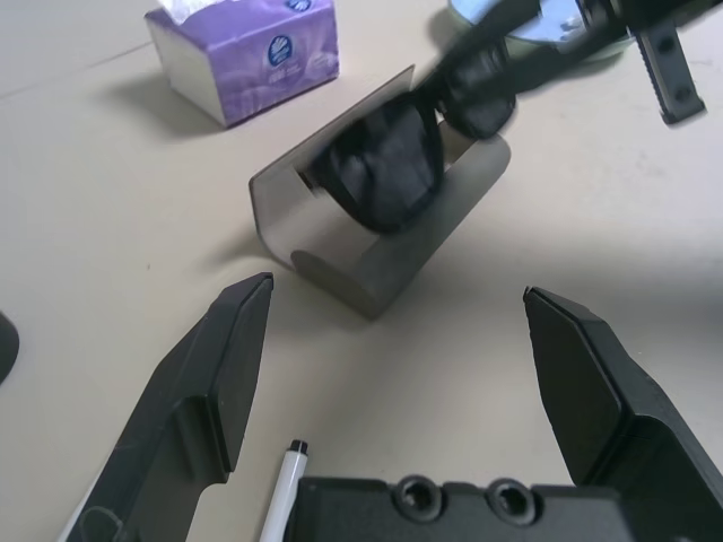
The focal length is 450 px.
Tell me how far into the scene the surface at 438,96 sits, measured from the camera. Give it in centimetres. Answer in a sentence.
In camera coordinates, the surface at 438,96 has a depth of 21.0 cm.
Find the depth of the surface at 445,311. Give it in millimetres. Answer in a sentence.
Along the camera's viewing axis, the surface at 445,311 is 250 mm out.
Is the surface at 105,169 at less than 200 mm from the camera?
nope
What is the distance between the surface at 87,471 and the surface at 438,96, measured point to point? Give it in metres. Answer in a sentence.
The distance from the surface at 87,471 to the surface at 438,96 is 0.235 m.
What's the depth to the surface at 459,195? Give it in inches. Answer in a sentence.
In camera coordinates, the surface at 459,195 has a depth of 11.0 in.
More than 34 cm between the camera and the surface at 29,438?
nope
